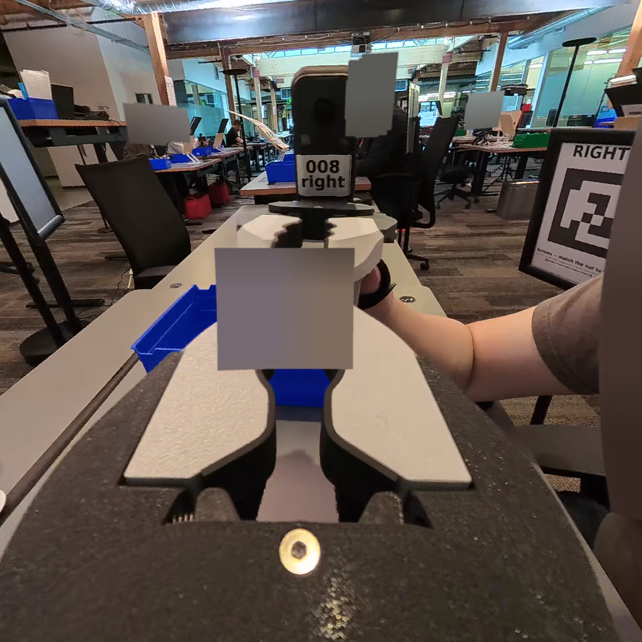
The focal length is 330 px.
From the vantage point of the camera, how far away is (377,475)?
6.6 centimetres

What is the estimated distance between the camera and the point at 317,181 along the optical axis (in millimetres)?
244

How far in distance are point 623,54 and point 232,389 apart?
7566mm

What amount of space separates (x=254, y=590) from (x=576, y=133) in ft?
2.849

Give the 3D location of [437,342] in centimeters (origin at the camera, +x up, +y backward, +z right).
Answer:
(-2.5, -40.9, 14.0)

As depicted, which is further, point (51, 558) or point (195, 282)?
point (195, 282)

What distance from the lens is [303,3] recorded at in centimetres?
487.8

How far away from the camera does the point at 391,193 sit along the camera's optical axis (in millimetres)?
2135

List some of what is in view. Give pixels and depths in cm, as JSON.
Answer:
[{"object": "blue bin", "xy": [173, 330], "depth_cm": 52.5}, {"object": "forearm", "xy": [438, 347], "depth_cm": 40.9}, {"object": "grey table", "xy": [36, 407], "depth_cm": 47.5}]

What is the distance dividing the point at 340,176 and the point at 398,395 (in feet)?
0.654

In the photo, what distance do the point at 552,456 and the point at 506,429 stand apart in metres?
0.158

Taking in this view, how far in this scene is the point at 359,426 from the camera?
2.94 inches

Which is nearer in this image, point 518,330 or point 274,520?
point 274,520

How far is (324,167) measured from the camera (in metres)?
0.236

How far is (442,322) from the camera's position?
0.426 meters

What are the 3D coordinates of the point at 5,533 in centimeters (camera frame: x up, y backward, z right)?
(-21.5, -32.1, -32.1)

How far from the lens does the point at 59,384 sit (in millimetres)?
519

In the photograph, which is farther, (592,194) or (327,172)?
(592,194)
